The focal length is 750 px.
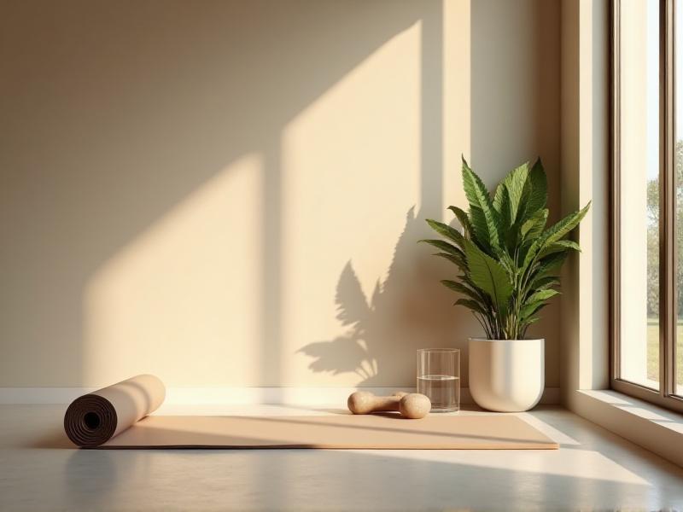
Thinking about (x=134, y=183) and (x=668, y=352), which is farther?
(x=134, y=183)

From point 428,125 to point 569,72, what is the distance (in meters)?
0.64

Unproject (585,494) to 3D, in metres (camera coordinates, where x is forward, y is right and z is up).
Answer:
(1.74, 0.57, -0.56)

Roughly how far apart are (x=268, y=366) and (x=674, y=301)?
66.0 inches

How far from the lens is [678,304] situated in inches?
91.4

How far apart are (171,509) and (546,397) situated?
2.03m

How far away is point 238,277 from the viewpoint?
329 cm

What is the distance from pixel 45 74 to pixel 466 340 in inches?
87.2

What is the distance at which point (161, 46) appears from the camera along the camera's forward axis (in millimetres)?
3355

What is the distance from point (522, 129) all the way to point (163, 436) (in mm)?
2009

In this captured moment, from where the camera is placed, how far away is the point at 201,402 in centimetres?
324

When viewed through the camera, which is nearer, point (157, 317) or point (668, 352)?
point (668, 352)

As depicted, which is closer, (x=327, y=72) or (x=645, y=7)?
(x=645, y=7)

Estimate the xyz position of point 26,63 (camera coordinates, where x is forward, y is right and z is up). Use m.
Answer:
(3.35, -1.41, 0.86)

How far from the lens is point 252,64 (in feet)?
11.0

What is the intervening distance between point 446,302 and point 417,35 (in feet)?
3.93

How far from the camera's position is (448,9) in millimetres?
3334

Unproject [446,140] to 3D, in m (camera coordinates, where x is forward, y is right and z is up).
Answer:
(3.31, 0.47, 0.51)

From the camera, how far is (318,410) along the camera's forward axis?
3008 mm

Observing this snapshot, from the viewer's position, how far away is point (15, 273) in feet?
10.8

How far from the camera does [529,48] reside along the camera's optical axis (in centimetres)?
333
